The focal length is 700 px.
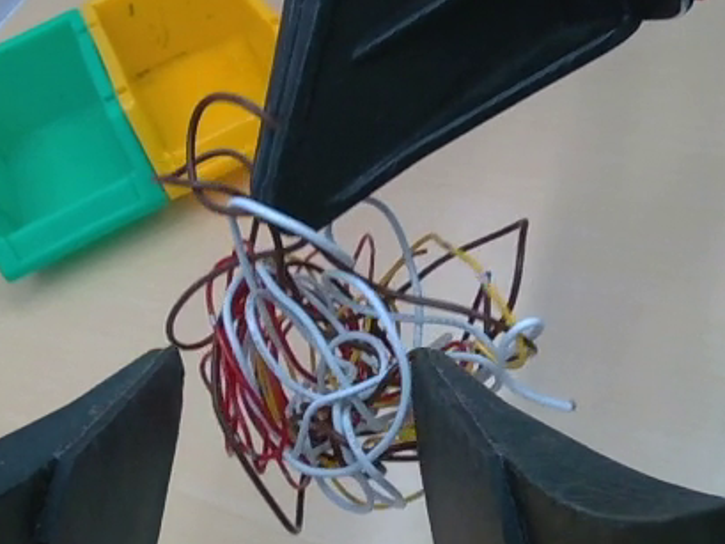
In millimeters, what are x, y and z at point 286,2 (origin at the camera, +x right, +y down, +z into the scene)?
(-16, -55, 142)

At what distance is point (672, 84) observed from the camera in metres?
0.481

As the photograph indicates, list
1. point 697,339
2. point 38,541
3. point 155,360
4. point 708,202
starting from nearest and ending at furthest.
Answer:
point 38,541 < point 155,360 < point 697,339 < point 708,202

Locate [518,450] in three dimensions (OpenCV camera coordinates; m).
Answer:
(0.020, 0.023, 0.089)

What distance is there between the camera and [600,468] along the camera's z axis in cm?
8.4

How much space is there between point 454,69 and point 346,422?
7.7 centimetres

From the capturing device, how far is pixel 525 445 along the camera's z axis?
0.298ft

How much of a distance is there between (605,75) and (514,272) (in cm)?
17.8

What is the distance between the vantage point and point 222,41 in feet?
1.894

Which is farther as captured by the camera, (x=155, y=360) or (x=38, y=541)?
(x=155, y=360)

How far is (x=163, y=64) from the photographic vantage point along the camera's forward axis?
0.572 meters

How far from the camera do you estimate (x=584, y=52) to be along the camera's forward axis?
0.139 meters

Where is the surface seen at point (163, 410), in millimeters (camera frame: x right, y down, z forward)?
(-39, 27, 132)

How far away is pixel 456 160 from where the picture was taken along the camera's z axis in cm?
47.5

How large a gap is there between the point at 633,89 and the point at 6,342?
1.503 ft

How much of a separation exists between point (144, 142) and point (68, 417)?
37.5 centimetres

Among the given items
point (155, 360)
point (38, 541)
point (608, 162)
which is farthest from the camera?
point (608, 162)

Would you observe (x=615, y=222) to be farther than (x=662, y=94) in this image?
No

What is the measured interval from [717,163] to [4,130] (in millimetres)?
514

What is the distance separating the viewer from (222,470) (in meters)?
0.377

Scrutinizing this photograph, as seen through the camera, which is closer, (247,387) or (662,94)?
(247,387)

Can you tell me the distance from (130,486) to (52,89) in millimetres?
513

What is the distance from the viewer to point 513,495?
7.7 centimetres
